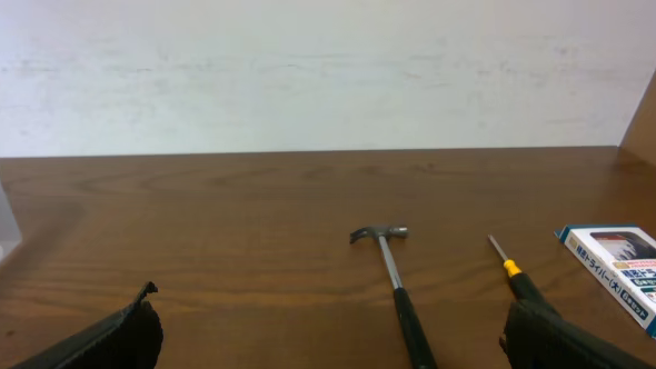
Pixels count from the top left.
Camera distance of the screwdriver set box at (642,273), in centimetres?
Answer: ~32.3 cm
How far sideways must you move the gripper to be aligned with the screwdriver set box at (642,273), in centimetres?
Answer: 28.2 cm to the right
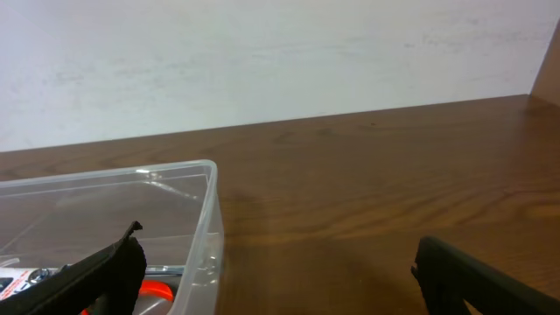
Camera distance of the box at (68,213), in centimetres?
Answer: ~32.5 cm
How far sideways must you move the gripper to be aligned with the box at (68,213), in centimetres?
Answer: 24.3 cm to the left
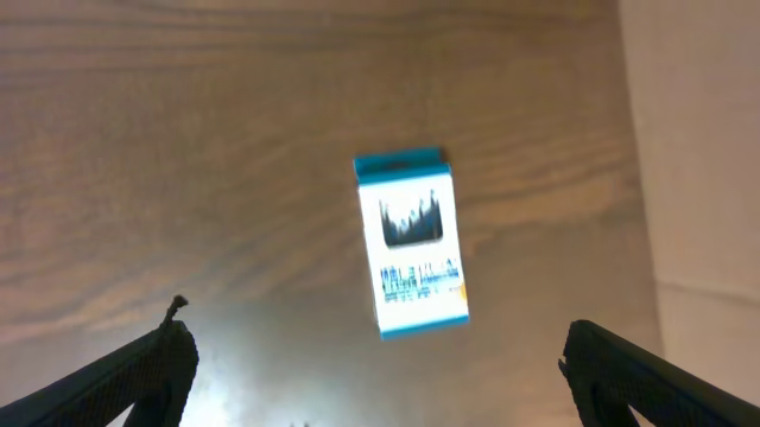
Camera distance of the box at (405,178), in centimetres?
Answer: ~30.9 cm
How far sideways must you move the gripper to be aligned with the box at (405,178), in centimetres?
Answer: 2.2 cm to the right
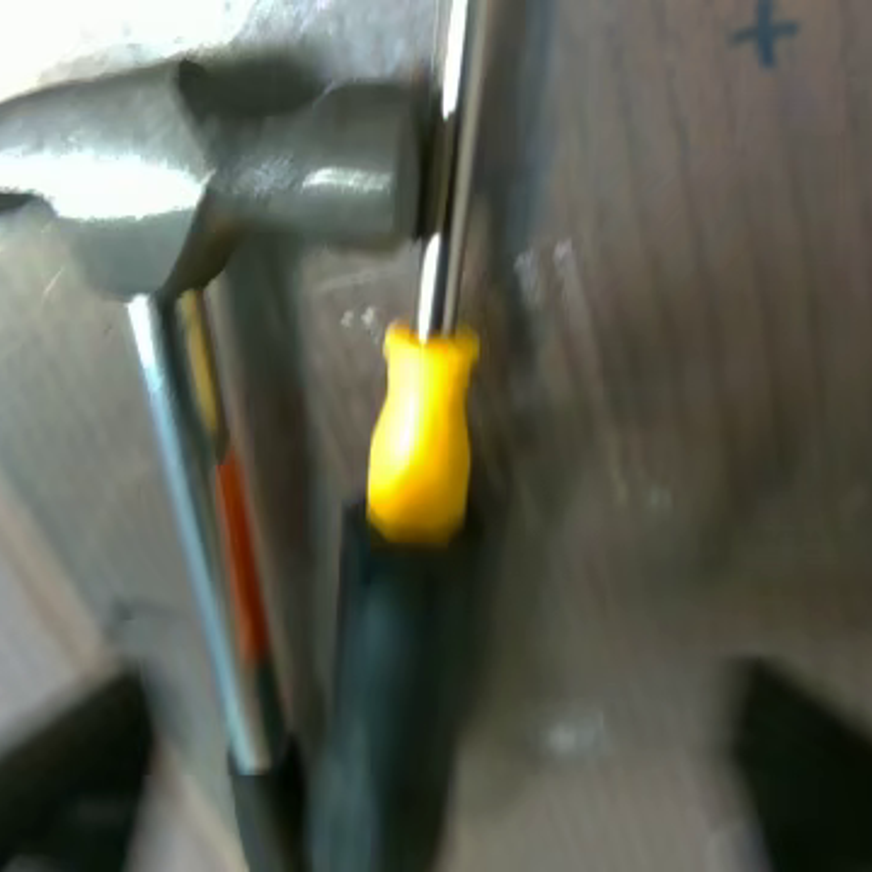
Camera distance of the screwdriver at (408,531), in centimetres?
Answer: ~9.4 cm
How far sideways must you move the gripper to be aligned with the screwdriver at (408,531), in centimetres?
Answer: 0.4 cm to the left
